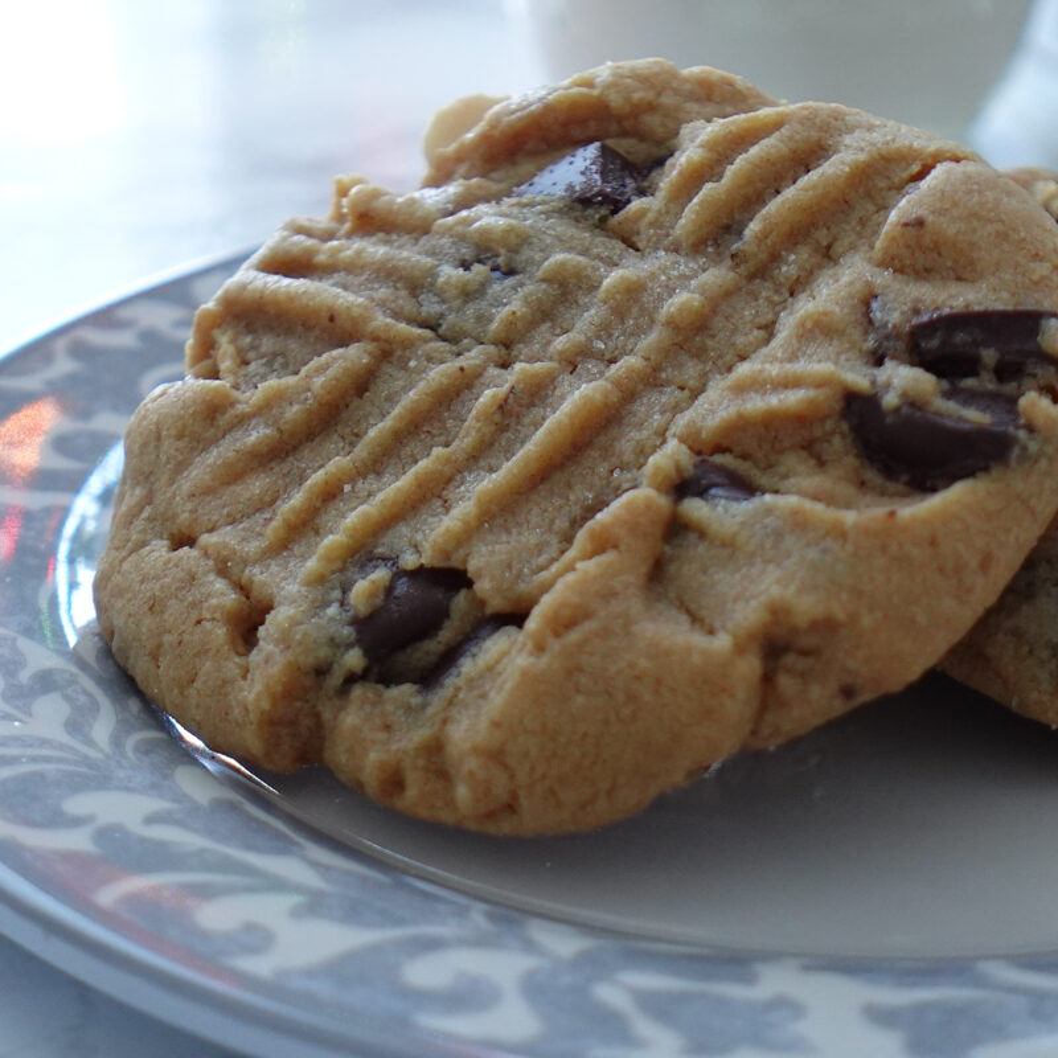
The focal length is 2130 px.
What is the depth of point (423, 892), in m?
0.154
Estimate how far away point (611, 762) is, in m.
0.154
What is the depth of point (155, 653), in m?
0.173
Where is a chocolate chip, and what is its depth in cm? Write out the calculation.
Position in the image: (931, 438)
Opposite edges: (853, 435), (1016, 441)
Apparent size = sqrt((1016 - 853)**2 + (441 - 435)**2) = 163 px
Real size ~ 1.2 cm
Depth = focal length * real size / apparent size = 2130 * 1.2 / 163 = 15.7 cm
